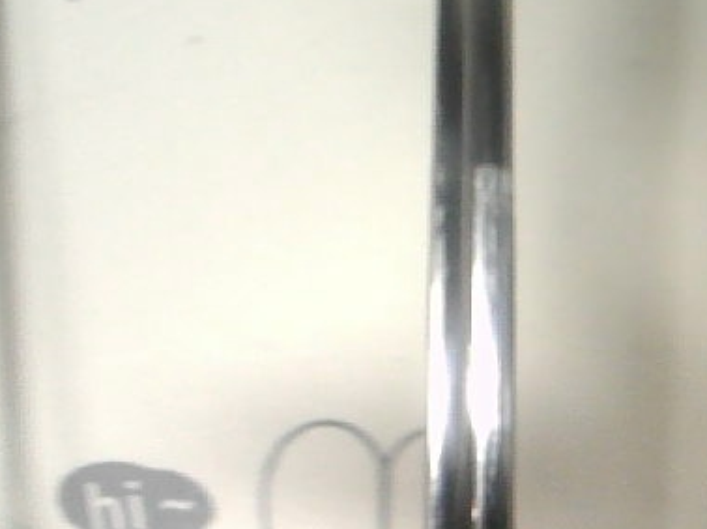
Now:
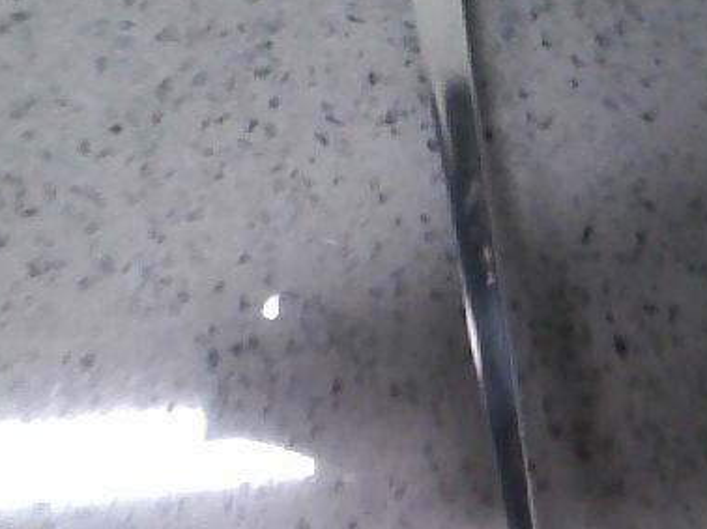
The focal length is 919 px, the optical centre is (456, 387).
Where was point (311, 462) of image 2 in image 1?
out of view
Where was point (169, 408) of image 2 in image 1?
out of view
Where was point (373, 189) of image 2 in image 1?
out of view
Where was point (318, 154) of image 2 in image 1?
out of view
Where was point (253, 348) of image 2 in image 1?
out of view
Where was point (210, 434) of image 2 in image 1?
out of view
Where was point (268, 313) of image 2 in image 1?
out of view
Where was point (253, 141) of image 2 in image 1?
out of view
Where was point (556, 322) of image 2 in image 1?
out of view
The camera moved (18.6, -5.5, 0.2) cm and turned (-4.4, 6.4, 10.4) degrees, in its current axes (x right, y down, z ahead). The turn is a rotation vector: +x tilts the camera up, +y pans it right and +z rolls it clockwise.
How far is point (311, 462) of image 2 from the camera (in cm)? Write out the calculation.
Match in image 1: out of view, so can't triangulate
Estimated depth ≈ 16.9 cm
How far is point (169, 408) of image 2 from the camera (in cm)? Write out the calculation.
Match in image 1: out of view, so can't triangulate
Estimated depth ≈ 16.6 cm
